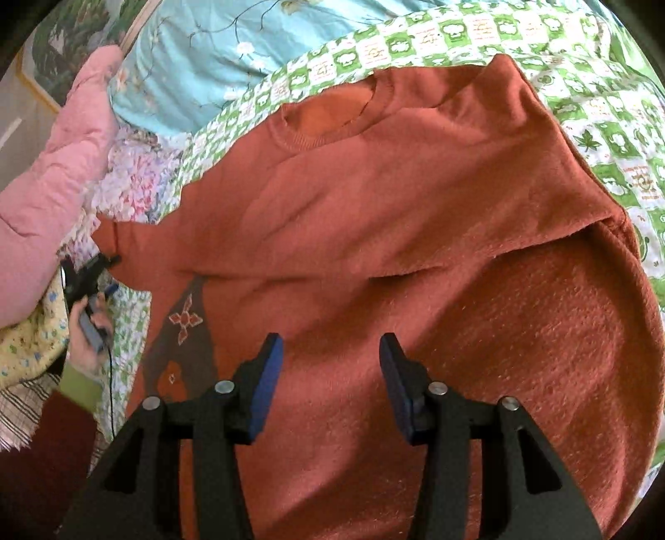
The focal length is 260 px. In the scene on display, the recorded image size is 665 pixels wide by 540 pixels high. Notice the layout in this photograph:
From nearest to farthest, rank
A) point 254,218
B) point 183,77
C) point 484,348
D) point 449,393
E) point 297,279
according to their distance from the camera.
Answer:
point 449,393 < point 484,348 < point 297,279 < point 254,218 < point 183,77

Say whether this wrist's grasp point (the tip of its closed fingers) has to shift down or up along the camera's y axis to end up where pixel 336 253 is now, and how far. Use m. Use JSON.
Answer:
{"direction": "up", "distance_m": 0.051}

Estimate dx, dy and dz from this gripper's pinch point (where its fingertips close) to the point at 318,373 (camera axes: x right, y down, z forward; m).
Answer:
(-0.008, 0.027, 0.024)

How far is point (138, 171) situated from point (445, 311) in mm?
672

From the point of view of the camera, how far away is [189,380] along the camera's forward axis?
20.3 cm

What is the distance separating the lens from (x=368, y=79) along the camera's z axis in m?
0.24

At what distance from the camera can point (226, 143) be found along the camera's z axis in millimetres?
381

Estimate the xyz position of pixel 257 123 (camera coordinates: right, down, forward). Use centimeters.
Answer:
(-11.6, -24.0, 34.6)

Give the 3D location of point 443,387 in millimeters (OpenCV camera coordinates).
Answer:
(38, 39, 74)

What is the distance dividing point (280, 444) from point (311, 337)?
0.08 meters

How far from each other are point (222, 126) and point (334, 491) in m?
0.56

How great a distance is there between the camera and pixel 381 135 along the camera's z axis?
0.21 m

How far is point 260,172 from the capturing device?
29.2 cm

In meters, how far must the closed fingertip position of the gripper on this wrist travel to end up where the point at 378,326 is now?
0.03

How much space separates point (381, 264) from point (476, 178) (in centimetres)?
8.8

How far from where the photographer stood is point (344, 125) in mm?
245

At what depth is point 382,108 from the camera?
228mm

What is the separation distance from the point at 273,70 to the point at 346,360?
47.5cm

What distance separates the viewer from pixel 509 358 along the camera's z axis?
93 millimetres

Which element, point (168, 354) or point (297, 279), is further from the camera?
point (168, 354)

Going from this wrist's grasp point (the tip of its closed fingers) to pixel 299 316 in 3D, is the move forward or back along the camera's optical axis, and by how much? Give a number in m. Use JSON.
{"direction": "forward", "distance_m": 0.049}

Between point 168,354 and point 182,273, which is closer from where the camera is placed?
point 168,354

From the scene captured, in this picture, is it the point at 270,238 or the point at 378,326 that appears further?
the point at 270,238

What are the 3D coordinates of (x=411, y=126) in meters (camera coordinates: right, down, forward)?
(0.074, -0.134, 0.197)

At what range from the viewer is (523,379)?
0.273 feet

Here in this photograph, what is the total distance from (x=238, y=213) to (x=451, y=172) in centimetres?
22.6

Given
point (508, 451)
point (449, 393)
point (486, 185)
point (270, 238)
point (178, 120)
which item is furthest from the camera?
point (178, 120)
